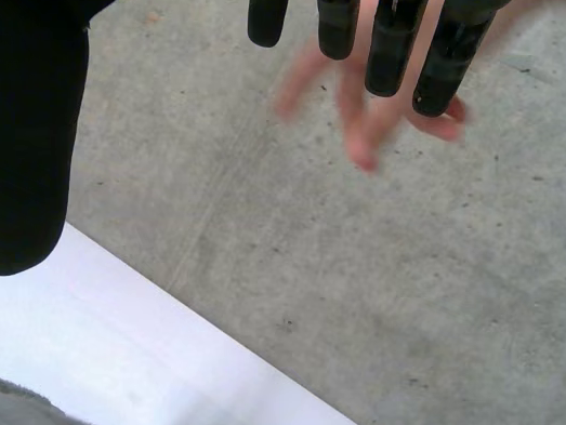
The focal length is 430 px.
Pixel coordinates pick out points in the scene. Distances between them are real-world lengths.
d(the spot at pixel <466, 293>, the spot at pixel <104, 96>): 26.8 inches
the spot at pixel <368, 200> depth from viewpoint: 25.6 inches
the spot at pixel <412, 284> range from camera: 25.3 inches
